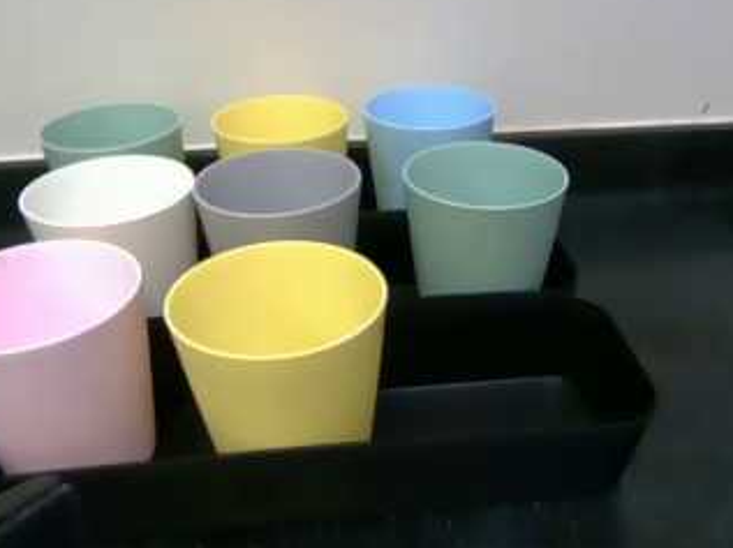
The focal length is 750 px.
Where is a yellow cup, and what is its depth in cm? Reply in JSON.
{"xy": [271, 310], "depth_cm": 30.0}
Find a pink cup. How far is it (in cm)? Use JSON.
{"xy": [31, 320], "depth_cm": 28.9}
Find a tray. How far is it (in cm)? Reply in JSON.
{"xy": [514, 396], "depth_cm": 34.3}
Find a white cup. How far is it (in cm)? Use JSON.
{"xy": [114, 200], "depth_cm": 35.8}
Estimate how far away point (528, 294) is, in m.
0.328
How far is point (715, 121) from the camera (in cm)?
50.5
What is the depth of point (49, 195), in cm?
34.5
